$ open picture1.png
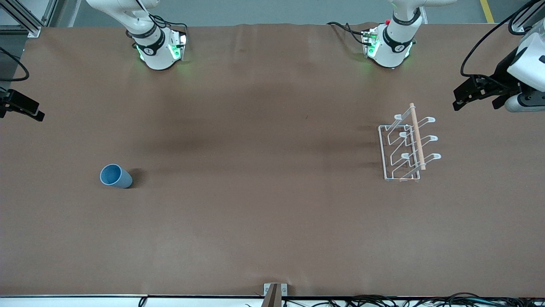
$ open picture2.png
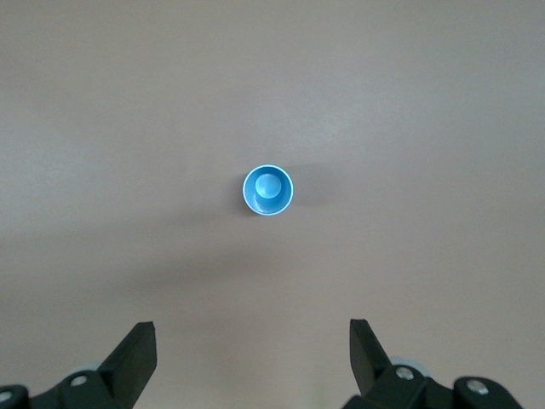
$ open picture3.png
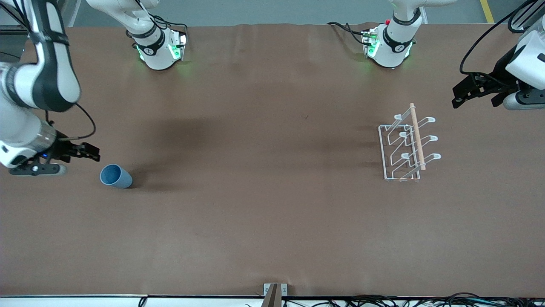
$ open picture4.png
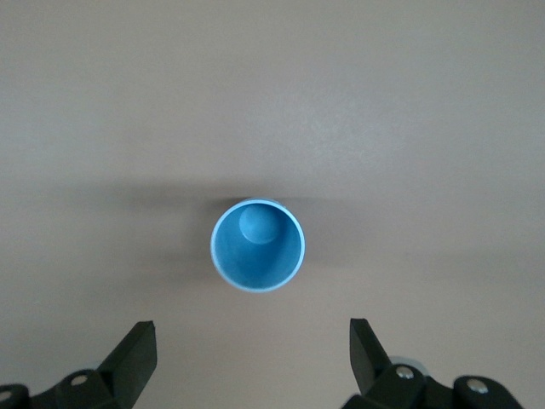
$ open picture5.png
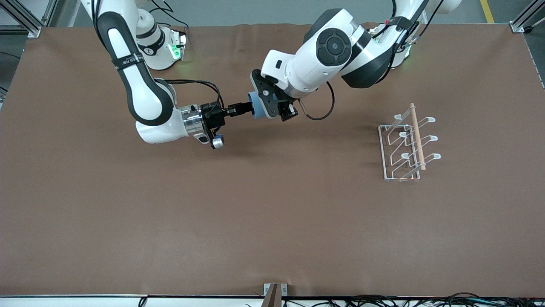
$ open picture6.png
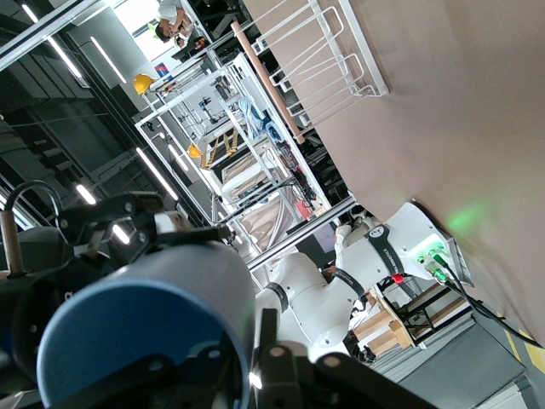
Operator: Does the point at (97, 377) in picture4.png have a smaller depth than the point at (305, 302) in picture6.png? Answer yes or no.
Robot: Yes.
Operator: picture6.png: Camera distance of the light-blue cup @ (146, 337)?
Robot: 16.5 centimetres.
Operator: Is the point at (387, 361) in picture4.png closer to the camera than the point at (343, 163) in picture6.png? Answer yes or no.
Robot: Yes.
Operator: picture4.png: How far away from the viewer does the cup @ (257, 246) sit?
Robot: 37.1 centimetres.
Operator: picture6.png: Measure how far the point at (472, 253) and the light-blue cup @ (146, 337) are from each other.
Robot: 70.7 centimetres.
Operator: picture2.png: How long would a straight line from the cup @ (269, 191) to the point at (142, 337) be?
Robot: 48.1 centimetres.
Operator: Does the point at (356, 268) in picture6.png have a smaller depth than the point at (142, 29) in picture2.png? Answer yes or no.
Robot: No.
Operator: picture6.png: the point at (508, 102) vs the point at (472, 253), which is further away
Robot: The point at (472, 253).
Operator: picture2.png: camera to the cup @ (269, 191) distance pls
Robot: 60.8 centimetres.
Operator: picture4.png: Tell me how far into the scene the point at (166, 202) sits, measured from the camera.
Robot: 37.2 centimetres.
